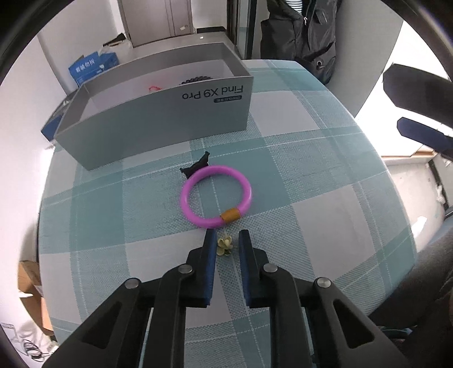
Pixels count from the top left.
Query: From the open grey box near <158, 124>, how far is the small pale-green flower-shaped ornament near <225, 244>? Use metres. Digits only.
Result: 0.110
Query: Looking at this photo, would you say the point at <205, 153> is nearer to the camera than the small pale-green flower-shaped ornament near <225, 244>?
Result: nope
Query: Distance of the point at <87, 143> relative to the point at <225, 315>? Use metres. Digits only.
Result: 0.183
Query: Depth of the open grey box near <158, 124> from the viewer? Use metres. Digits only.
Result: 0.131
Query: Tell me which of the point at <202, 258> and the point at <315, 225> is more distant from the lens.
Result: point at <315, 225>
